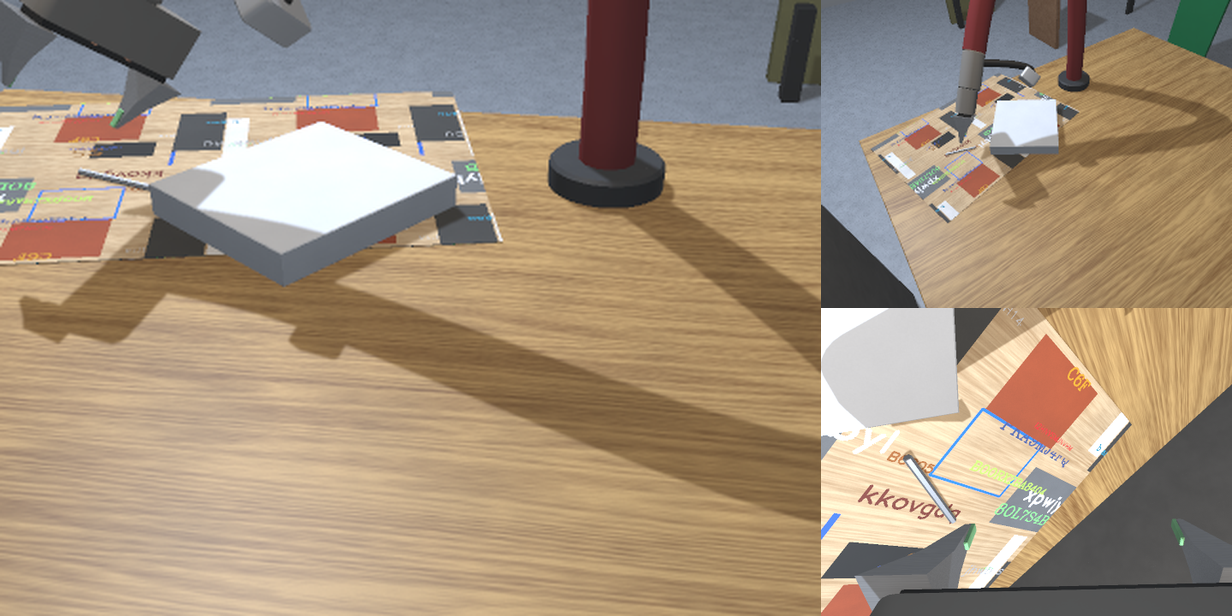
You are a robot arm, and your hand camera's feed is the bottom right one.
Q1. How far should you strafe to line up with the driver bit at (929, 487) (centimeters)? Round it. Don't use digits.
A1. Nine centimetres to the left.

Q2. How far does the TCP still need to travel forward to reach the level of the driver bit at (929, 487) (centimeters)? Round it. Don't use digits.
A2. Four centimetres.

